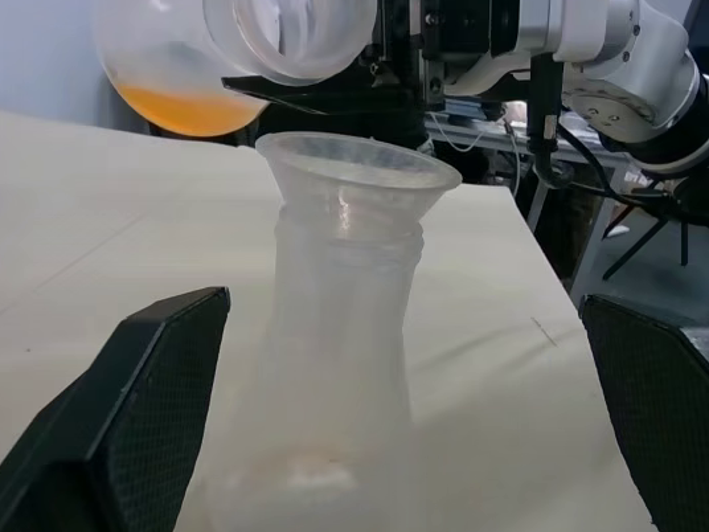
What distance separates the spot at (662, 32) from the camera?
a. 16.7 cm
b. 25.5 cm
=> b. 25.5 cm
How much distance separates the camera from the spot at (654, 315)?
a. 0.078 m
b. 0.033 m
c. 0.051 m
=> a. 0.078 m
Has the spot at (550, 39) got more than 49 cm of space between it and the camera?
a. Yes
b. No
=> b. No
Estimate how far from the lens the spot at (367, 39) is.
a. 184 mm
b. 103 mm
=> a. 184 mm
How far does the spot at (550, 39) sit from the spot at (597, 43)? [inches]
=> 0.8 in.
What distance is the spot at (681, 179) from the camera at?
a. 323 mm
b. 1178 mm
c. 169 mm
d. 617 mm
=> a. 323 mm
